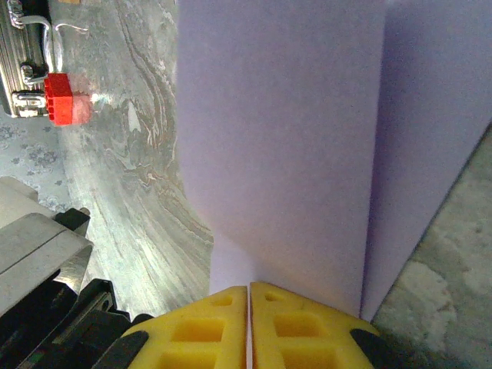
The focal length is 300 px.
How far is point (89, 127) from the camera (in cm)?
29.8
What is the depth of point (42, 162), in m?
0.621
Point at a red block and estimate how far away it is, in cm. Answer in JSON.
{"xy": [58, 95], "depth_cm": 33.8}
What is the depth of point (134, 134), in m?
0.180
